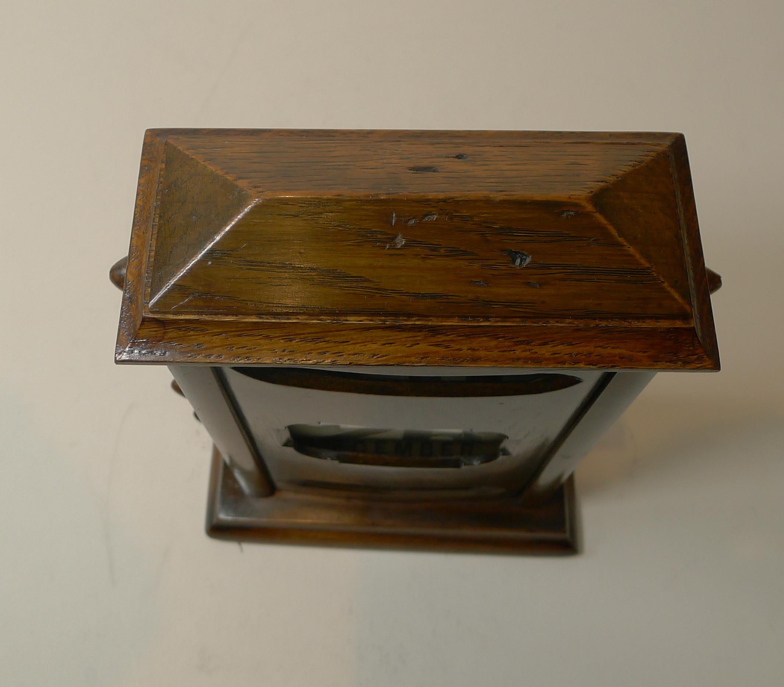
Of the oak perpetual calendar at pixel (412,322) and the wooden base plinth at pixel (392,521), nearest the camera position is the oak perpetual calendar.
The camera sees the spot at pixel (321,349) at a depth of 0.289 m.
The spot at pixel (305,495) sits 0.424 m from the camera.
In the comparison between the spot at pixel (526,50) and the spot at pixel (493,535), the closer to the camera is the spot at pixel (493,535).
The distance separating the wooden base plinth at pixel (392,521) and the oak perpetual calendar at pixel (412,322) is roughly 0.149 m.
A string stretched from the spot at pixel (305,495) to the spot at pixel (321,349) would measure 0.146 m.
